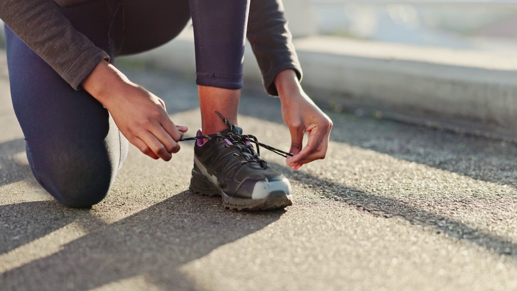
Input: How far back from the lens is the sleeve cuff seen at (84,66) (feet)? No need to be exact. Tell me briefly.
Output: I'd estimate 5 ft.
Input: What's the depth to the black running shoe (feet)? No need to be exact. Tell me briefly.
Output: Its depth is about 5 ft.
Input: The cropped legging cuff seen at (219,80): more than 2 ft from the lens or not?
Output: Yes.
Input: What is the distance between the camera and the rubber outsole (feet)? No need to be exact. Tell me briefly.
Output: I'd estimate 5 ft.
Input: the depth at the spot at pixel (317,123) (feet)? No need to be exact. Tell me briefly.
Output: The camera is 5 ft from the spot at pixel (317,123).
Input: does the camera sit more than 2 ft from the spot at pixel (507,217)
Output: Yes.
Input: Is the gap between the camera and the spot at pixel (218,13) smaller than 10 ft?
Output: Yes.
